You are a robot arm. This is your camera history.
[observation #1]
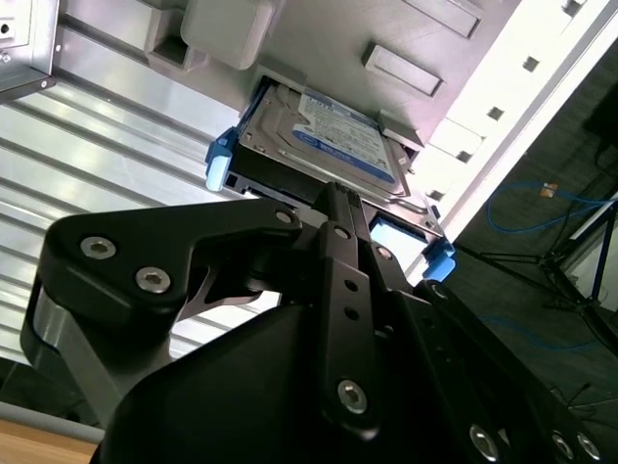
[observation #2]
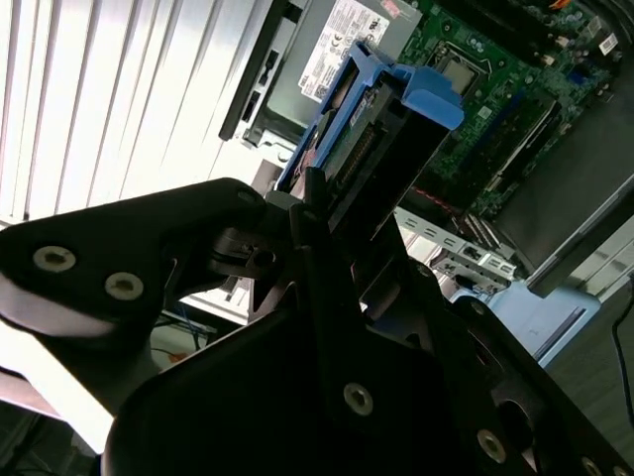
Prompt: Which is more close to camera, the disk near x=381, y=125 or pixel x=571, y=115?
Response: The disk near x=381, y=125

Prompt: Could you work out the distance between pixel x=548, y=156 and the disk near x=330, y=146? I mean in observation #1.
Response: Approximately 1186mm

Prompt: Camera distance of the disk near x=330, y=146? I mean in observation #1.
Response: Approximately 198mm

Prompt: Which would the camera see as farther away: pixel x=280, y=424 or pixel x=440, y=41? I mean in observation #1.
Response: Pixel x=440, y=41

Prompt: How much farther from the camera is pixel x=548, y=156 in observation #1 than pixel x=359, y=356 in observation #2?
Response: 1062mm

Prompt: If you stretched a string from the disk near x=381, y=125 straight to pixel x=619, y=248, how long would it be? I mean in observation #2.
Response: Approximately 617mm

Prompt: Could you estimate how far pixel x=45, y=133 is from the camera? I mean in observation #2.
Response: Approximately 504mm

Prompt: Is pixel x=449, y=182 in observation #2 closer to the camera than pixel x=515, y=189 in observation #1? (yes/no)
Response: Yes

